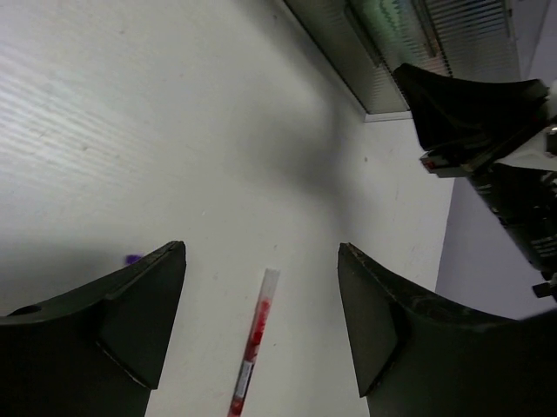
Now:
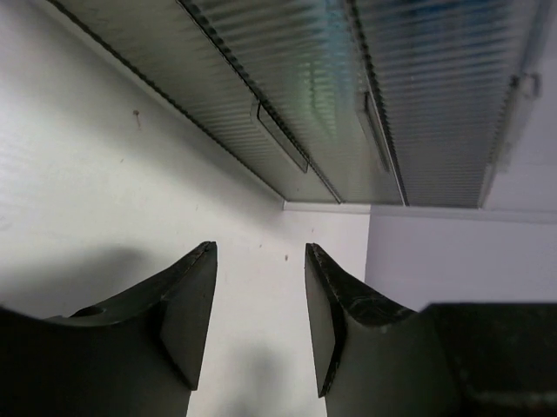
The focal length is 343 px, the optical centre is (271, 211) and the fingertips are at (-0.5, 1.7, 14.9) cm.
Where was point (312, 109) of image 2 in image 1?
[381, 9]
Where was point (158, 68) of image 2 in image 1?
out of view
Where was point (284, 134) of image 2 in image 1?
[361, 29]
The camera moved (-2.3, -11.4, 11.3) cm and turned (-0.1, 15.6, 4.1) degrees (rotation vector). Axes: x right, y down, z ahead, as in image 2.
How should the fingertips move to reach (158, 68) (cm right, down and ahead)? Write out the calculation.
In image 1: out of view, so can't triangulate
Estimated depth ≈ 15.7 cm
Right of the camera ≈ -5.2 cm
Down from the camera ≈ -6.7 cm
From the fingertips = (right, down, depth) − fingertips = (-5.2, -6.7, 15.7) − (-0.5, 1.7, 14.9) = (-4.7, -8.4, 0.8) cm
Is that point where the fingertips would close? no
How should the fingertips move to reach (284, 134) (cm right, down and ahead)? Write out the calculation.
In image 1: (361, 29)
Lens distortion: small
Corrected for the turn = (361, 29) rotated by (0.1, -15.6, -4.1) degrees = (253, 31)
Parallax in y = 31 − 134 = -103 px
Pixels from centre = 31 − 211 = -180 px
Depth = (focal length × move down − pixels from centre × move ahead) ÷ parallax = (343 × (-11.4) − (-180) × 11.3) ÷ (-103) = (-3910.2 − (-2034)) ÷ (-103) = -1876.2 ÷ (-103) = 18.2 cm
Right of the camera = (x − centre x) × depth ÷ focal length = (284 − 271) × 18.2 ÷ 343 = 0.7 cm
Down from the camera = (y − centre y) × depth ÷ focal length = (134 − 211) × 18.2 ÷ 343 = -4.1 cm
From the fingertips = (right, down, depth) − fingertips = (0.7, -4.1, 18.2) − (-0.5, 1.7, 14.9) = (1.2, -5.8, 3.3) cm
Is that point where the fingertips would close? no
